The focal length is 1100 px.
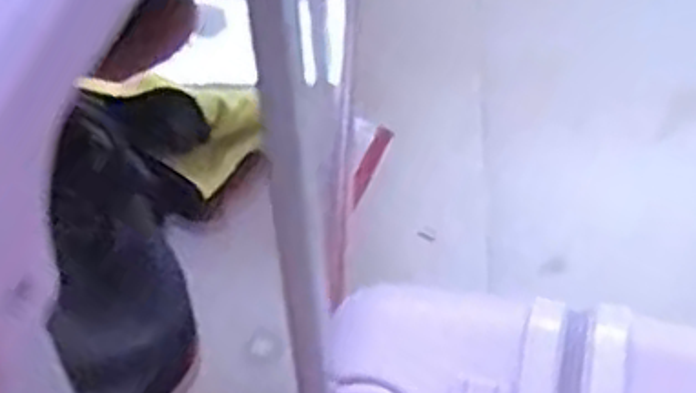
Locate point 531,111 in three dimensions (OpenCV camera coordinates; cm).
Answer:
(23.6, -10.9, 142.2)

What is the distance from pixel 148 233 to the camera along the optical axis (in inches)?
23.18

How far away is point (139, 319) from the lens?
57.1 centimetres

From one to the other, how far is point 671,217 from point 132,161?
0.934m

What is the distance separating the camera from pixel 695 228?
1368 millimetres

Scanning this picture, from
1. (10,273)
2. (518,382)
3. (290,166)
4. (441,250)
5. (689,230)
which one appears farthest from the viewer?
(689,230)

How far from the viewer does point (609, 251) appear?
1.259 m

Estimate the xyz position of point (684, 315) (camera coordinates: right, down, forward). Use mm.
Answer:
(356, 126, 1184)

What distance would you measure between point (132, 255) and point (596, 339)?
0.798 feet

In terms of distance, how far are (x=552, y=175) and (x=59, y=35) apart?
126.5cm

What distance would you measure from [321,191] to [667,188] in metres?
0.840

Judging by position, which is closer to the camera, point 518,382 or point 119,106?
point 518,382

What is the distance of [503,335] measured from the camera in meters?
0.483

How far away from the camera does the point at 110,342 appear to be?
56.0cm

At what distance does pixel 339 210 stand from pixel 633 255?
69.7 cm

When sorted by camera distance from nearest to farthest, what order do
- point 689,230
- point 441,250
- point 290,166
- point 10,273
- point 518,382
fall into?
point 10,273
point 518,382
point 290,166
point 441,250
point 689,230

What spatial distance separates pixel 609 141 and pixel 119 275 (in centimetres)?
97.2

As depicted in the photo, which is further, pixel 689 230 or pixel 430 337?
pixel 689 230

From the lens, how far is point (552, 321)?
0.489 metres

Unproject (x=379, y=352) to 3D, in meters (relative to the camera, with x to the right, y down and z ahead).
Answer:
(0.014, 0.067, 0.482)

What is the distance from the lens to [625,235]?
1338 millimetres

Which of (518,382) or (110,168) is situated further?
(110,168)

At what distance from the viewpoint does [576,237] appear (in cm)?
125.5
